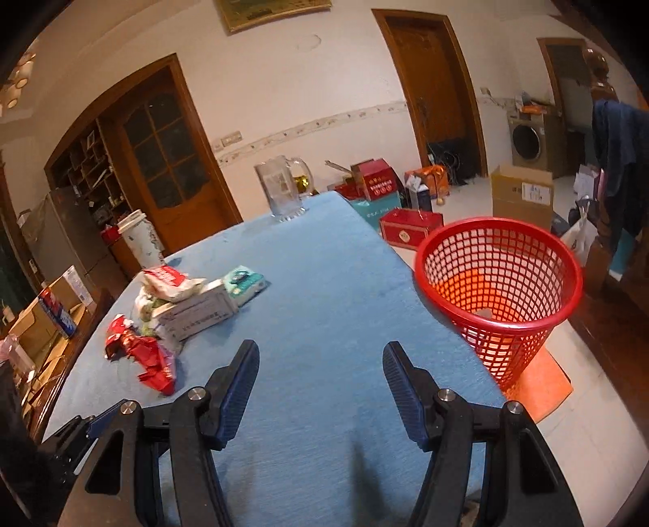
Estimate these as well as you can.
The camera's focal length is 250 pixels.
Tell me if the point at [243, 284] is nearer to the camera than 0.5 feet. no
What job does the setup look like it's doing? It looks like clearing wrappers and other packaging off the table, possibly into the red basket.
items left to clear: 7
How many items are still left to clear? 7 items
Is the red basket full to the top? No, it looks mostly empty.
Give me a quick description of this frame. Two black grippers reach over a blue-covered table holding wrappers, a small box and a glass mug, with a red basket beside it in a cluttered home.
